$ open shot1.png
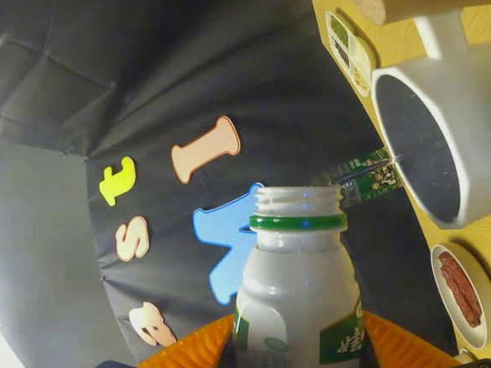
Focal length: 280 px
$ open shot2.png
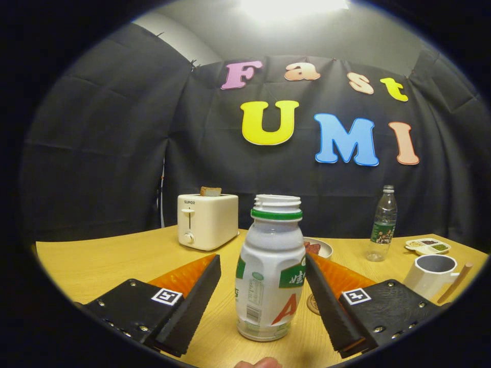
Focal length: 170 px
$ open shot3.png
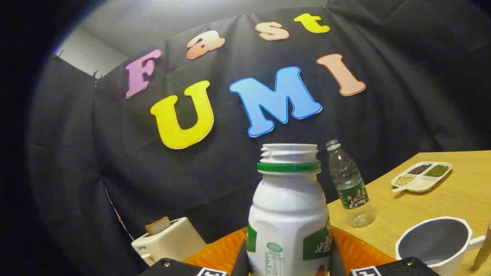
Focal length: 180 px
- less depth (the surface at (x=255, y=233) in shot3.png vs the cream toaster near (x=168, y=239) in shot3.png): surface at (x=255, y=233) in shot3.png
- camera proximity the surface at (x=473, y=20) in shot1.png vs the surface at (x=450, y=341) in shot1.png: surface at (x=473, y=20) in shot1.png
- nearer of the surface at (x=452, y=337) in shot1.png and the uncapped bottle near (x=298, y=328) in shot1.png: uncapped bottle near (x=298, y=328) in shot1.png
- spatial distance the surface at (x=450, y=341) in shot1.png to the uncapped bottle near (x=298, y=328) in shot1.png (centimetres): 75
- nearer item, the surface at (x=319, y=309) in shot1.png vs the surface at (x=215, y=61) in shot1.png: surface at (x=319, y=309) in shot1.png
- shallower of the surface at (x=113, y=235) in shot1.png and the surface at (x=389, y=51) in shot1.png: surface at (x=389, y=51) in shot1.png
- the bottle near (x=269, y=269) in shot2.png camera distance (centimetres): 10
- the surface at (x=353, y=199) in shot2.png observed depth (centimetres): 67
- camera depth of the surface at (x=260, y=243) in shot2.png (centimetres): 10
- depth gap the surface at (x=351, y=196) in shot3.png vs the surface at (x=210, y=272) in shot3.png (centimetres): 17
